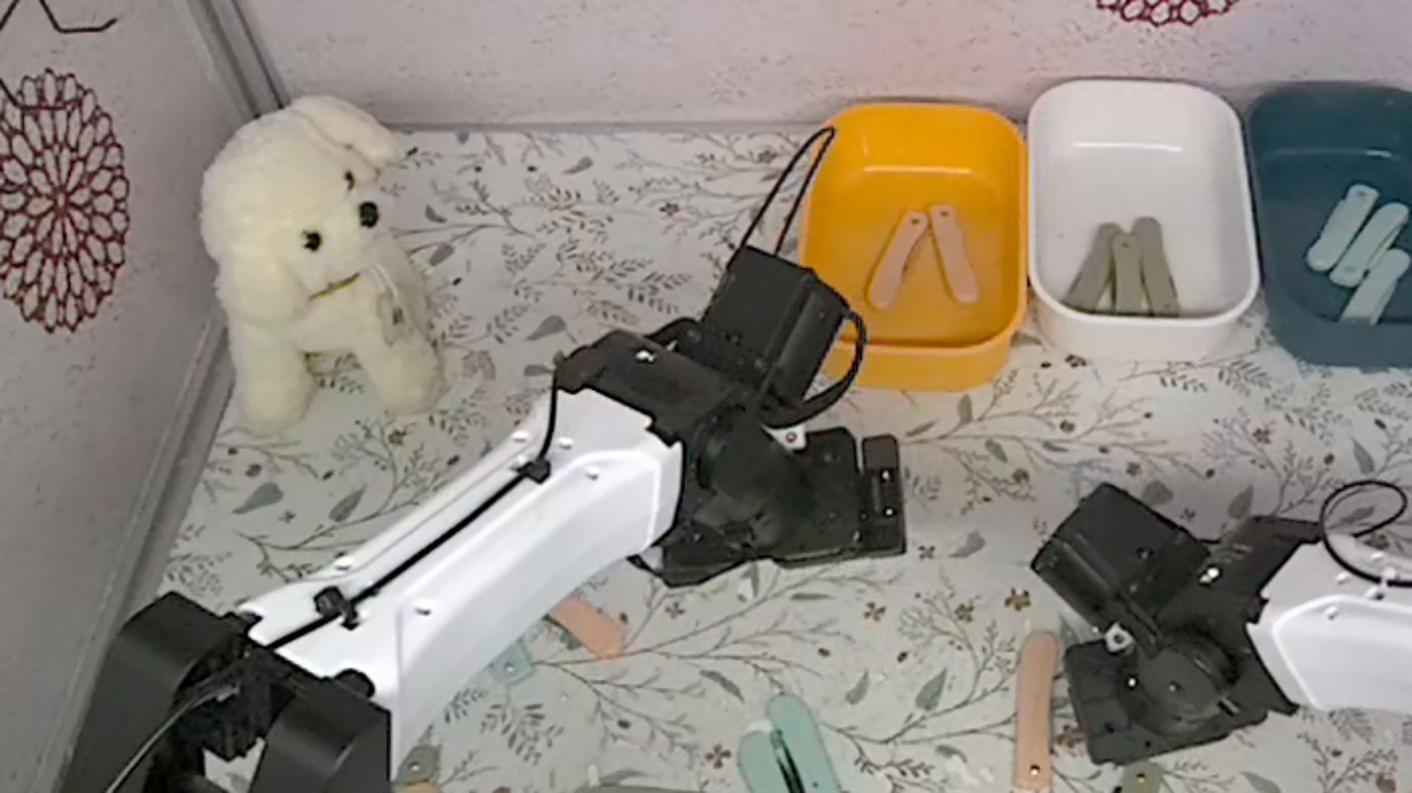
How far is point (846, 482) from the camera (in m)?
0.793
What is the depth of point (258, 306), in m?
0.945
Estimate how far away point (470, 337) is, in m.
1.113
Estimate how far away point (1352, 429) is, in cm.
105.6
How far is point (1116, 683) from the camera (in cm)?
82.0
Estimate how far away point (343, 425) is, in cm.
106.0
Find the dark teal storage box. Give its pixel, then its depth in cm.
(1314, 147), 119.1 cm
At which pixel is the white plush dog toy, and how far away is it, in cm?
(305, 260), 93.0 cm
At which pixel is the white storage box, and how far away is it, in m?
(1114, 149), 1.217 m
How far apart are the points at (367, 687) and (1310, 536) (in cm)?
39.9
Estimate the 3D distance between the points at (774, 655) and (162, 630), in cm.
52.0
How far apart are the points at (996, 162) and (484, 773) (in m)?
0.560
